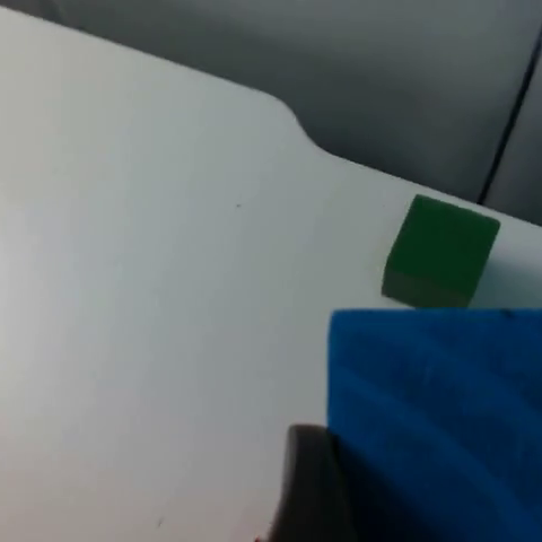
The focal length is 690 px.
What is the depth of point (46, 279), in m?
0.473
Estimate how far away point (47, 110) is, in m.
0.530
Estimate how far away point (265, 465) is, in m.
0.404
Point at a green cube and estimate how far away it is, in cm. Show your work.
Position in the image: (443, 245)
Edge pixels: (395, 240), (481, 273)
Size in the image = sqrt((481 - 395)^2 + (273 - 240)^2) = 92 px
Real size: about 4.9 cm
Depth = focal length * real size / size in the image = 690 * 4.9 / 92 = 36.8 cm
